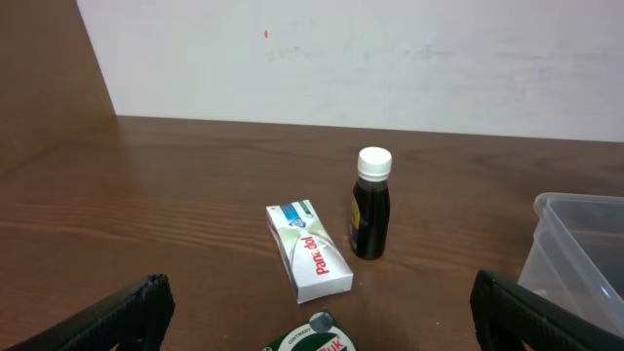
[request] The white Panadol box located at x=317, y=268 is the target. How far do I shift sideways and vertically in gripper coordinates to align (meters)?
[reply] Right by 0.003 m and down by 0.122 m.
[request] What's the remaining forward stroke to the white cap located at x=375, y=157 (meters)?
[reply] 0.185 m.
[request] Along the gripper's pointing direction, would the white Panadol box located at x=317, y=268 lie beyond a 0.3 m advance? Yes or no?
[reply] No.
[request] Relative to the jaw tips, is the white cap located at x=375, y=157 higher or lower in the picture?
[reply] Higher.
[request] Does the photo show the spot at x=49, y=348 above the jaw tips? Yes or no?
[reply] No.
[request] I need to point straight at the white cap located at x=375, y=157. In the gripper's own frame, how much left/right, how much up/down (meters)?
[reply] Right by 0.053 m and down by 0.035 m.
